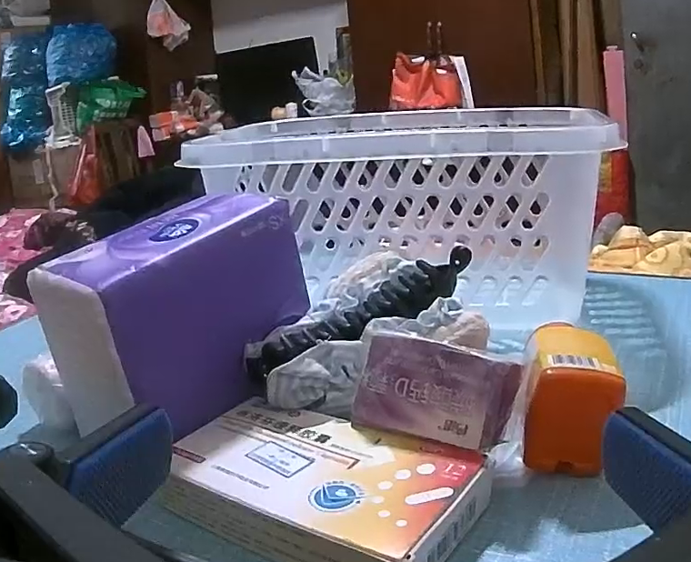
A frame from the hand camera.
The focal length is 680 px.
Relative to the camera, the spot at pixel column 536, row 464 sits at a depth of 0.26 meters.
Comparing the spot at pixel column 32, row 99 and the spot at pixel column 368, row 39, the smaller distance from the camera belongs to the spot at pixel column 368, row 39.
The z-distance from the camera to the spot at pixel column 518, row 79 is 2.44 meters.
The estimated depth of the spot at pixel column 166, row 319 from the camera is 0.28 meters.
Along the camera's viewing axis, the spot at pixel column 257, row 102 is 3.19 meters out.
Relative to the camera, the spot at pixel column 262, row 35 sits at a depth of 3.44 meters.
